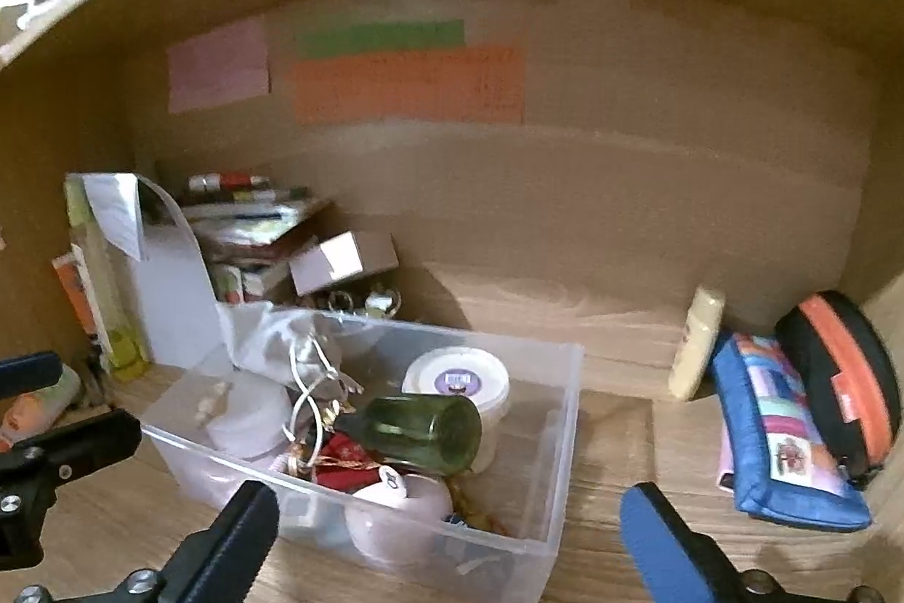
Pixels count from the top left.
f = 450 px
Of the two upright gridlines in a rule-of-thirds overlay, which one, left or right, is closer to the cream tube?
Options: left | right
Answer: right
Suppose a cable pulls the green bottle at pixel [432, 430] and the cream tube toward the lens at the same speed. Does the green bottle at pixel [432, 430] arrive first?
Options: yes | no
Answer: yes
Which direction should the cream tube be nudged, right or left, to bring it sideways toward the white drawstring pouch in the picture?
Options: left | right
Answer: left
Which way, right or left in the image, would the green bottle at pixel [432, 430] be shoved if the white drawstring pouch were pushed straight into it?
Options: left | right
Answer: right
